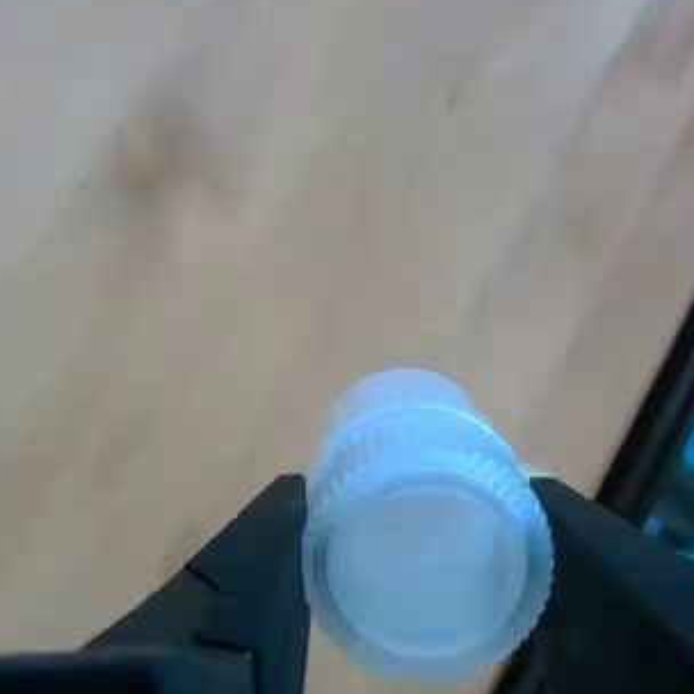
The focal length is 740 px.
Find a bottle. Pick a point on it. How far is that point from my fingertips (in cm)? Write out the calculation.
Where the fingertips would meet: pixel (422, 517), depth ≈ 11.0 cm
Bottle: pixel (425, 544), depth ≈ 8.6 cm
Ahead = object depth - fingertip depth = 8.6 - 11.0 = -2.4 cm
Right of the fingertips ≈ -0.2 cm
Down from the fingertips ≈ -0.1 cm
Total distance = √(ahead² + right² + down²) = √((-2.4)² + (-0.2)² + (-0.1)²) = 2.4 cm
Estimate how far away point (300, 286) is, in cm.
27.1
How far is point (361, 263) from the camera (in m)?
0.280
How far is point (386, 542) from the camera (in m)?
0.086
